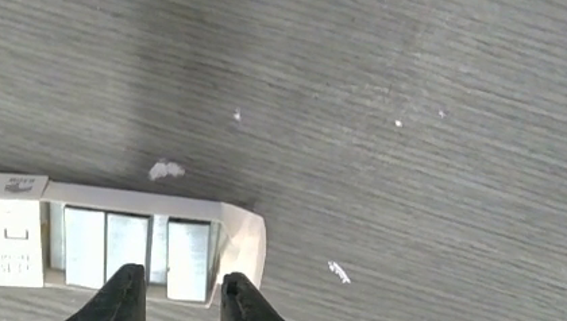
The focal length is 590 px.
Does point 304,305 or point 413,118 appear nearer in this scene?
point 413,118

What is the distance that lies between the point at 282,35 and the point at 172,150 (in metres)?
0.045

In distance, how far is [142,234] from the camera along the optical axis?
0.540 feet

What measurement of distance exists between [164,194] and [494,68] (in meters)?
0.098

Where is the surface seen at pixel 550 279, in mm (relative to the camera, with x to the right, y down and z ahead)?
(83, 38, 194)

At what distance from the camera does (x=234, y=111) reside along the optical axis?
16.7 cm

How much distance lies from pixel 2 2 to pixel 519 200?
0.515ft

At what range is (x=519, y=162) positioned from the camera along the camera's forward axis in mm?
179

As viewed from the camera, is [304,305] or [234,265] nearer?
[234,265]

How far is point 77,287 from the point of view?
0.559ft

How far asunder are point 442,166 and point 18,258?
127mm

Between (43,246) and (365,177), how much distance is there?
97 mm

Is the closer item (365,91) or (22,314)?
(365,91)

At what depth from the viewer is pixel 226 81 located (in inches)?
6.45

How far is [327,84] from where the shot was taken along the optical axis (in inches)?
6.54

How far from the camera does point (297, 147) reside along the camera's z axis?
173mm

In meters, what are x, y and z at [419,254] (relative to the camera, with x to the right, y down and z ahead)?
(0.041, 0.030, 0.188)

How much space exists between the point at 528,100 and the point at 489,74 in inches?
0.53

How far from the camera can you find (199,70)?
0.531ft

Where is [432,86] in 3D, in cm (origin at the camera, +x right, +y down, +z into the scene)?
(3.9, -1.9, 16.8)

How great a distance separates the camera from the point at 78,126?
0.543 ft
